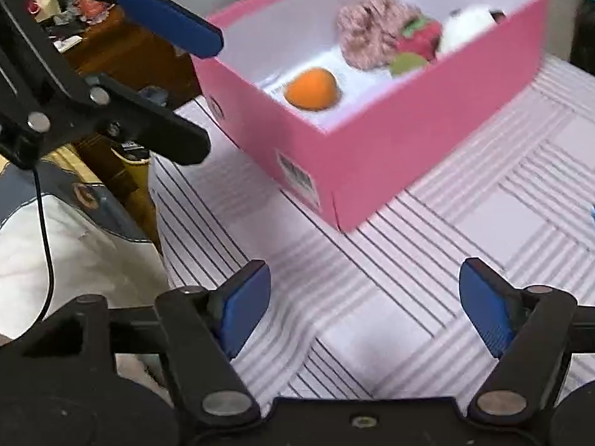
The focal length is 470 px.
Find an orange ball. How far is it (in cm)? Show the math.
Position in the image: (312, 88)
Opposite edges: (302, 72), (321, 110)
Size in pixels = √((321 − 302)² + (110 − 72)²) = 42 px
Actual size ≈ 4.2 cm
Distance from the camera = focal length × actual size / size in pixels = 470 × 4.2 / 42 = 47.0 cm
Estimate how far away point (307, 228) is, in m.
0.365
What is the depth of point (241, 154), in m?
0.428
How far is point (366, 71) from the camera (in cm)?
49.8
